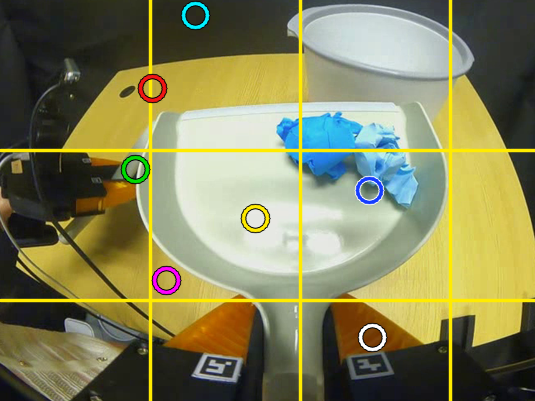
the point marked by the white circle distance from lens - 8.8 cm
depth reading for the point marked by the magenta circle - 38.6 cm
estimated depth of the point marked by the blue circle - 16.9 cm
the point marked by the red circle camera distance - 62.5 cm
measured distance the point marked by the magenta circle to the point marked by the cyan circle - 66.8 cm
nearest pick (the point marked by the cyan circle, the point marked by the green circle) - The point marked by the green circle
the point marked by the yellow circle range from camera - 17.4 cm
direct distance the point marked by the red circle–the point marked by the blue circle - 67.6 cm
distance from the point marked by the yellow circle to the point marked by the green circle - 19.4 cm
